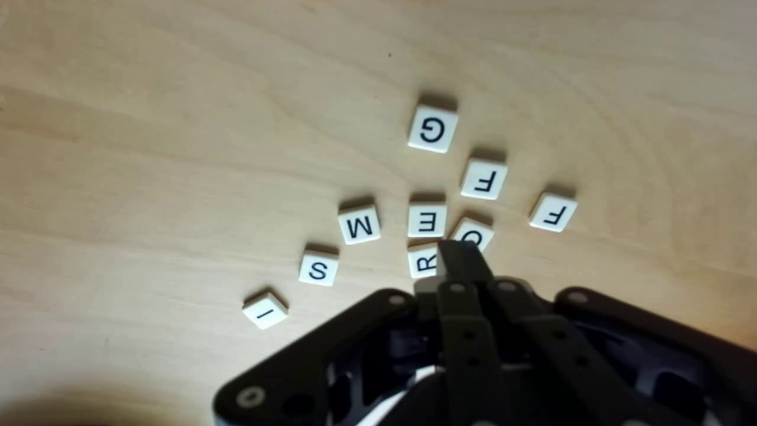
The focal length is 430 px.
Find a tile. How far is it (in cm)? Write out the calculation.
Location: (434, 122)
Opposite edges: (412, 124), (453, 134)
Span in pixels = √((453 - 412)² + (134 - 124)²) = 42 px
Actual span ≈ 1.8 cm
Distance = focal length × actual span / span in pixels = 430 × 1.8 / 42 = 18.4 cm
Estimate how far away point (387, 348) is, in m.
0.118
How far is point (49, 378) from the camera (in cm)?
25.7
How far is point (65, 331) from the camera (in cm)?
23.8
